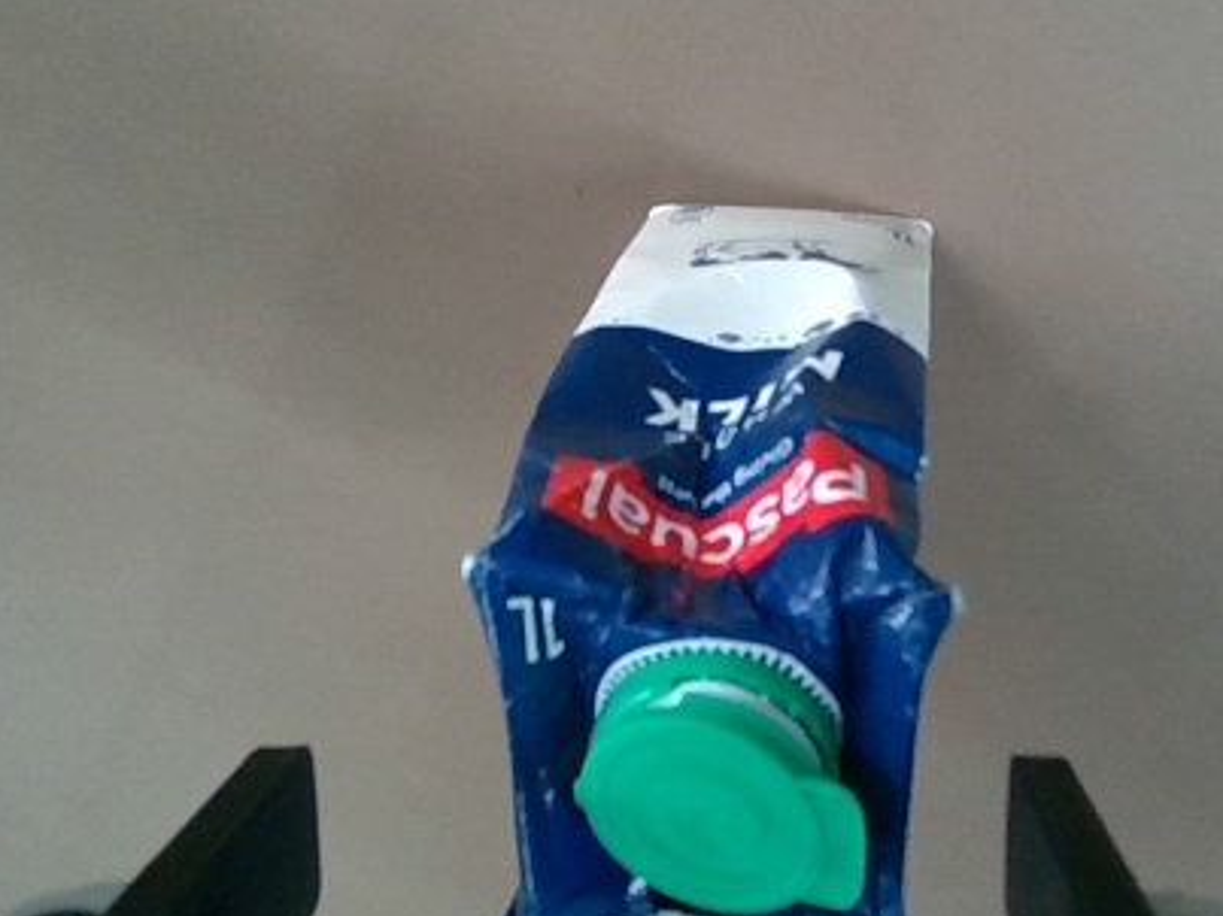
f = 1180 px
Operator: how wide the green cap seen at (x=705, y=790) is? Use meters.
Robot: Approx. 0.030 meters.
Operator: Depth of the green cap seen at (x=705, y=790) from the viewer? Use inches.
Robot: Approx. 5.2 inches.
